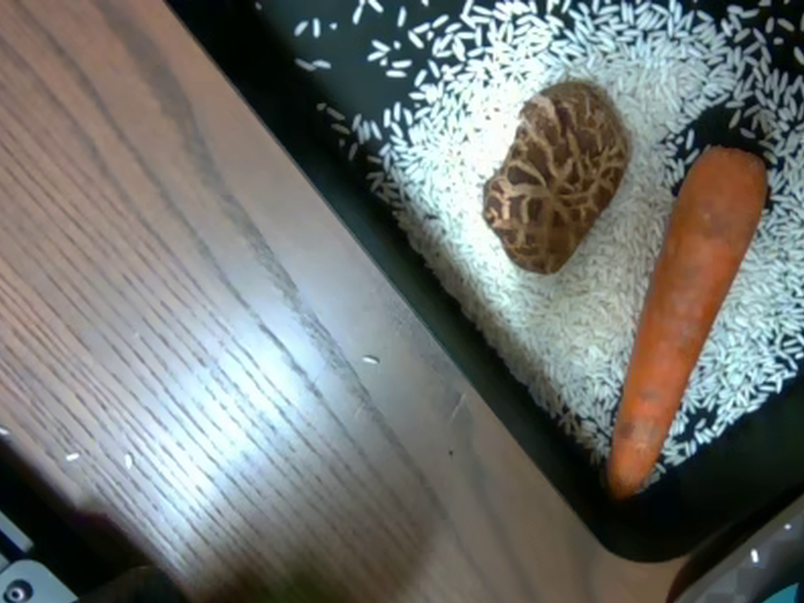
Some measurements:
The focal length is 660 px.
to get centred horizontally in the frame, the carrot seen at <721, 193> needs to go left.
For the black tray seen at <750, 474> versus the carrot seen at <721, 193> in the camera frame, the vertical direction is down.
